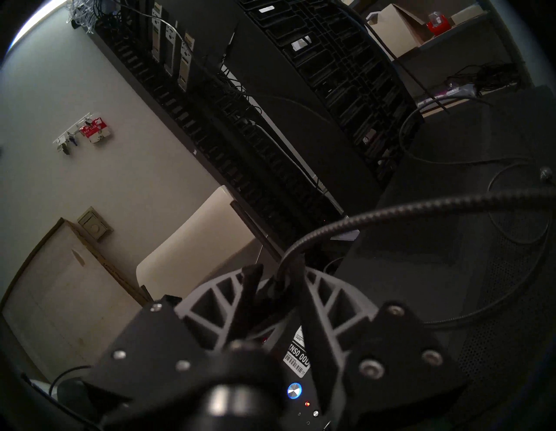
The distance separating the round blue-lit button at column 294, row 391 and the spot at column 417, row 287 is roughly 17.0 cm.
Ranking the red LED at column 306, row 403 and the spot at column 108, row 225 by depth, the farther comes out as the spot at column 108, row 225.
The range from the camera to the round blue-lit button at column 294, row 391 is 19.7 cm.
Comparing the spot at column 449, row 280 with the white barcode sticker at column 297, row 358, the object at greater depth is the white barcode sticker at column 297, row 358.
The spot at column 293, row 406 appears at a camera distance of 18.3 cm.
From the camera's viewpoint, the farther of the spot at column 361, row 232 and the spot at column 374, row 325 is the spot at column 361, row 232.
